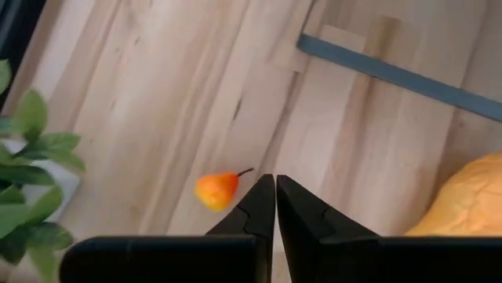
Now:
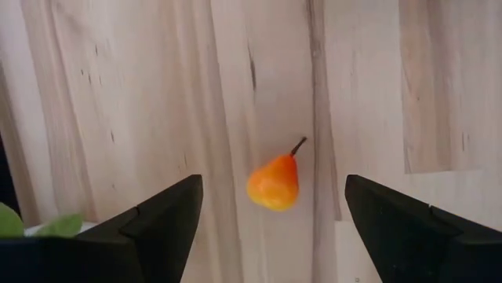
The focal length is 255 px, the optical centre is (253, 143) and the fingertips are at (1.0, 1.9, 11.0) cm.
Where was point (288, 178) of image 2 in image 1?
[228, 189]
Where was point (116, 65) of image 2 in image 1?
[145, 58]
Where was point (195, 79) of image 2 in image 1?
[195, 95]
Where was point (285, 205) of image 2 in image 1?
[218, 207]
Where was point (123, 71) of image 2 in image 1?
[147, 65]
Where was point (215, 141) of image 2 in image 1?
[188, 142]
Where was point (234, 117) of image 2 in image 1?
[211, 132]
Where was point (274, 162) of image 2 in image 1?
[223, 175]
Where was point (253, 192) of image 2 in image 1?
[198, 189]
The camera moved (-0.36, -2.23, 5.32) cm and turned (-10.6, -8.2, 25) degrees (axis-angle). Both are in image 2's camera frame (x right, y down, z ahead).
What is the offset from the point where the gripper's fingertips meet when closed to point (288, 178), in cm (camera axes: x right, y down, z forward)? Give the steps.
In image 1: (228, 189)
Lens distortion: small
Corrected for the turn = (228, 189) rotated by (10.6, 8.2, -25) degrees = (275, 141)
Shift in y = 141 - 178 = -37 px
Pixels from centre = 141 - 143 = -2 px
Depth = (focal length * move down - pixels from centre * move ahead) / shift = (255 * (-2.23) - (-2) * 5.32) / (-37) = (-568.65 - (-10.64)) / (-37) = -558.01 / (-37) = 15.1 cm
Right of the camera = (x - centre x) * depth / focal length = (288 - 253) * 15.1 / 255 = 2.1 cm
Down from the camera = (y - centre y) * depth / focal length = (178 - 143) * 15.1 / 255 = 2.1 cm
From the fingertips = (right, down, depth) - fingertips = (2.1, 2.1, 15.1) - (1.0, 1.9, 11.0) = (1.1, 0.2, 4.1) cm
Between the fingers? no
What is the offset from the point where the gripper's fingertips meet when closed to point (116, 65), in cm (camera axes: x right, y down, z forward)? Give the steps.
In image 1: (145, 58)
Lens distortion: small
Corrected for the turn = (145, 58) rotated by (10.6, 8.2, -25) degrees = (144, 58)
Shift in x = 144 - 116 = 28 px
Pixels from centre = 144 - 253 = -109 px
Depth = (focal length * move right - pixels from centre * move ahead) / shift = (255 * (-0.36) - (-109) * 5.32) / 28 = (-91.8 - (-579.88)) / 28 = 488.08 / 28 = 17.4 cm
Right of the camera = (x - centre x) * depth / focal length = (116 - 253) * 17.4 / 255 = -9.3 cm
Down from the camera = (y - centre y) * depth / focal length = (65 - 143) * 17.4 / 255 = -5.3 cm
From the fingertips = (right, down, depth) - fingertips = (-9.3, -5.3, 17.4) - (1.0, 1.9, 11.0) = (-10.3, -7.2, 6.4) cm
Between the fingers? no
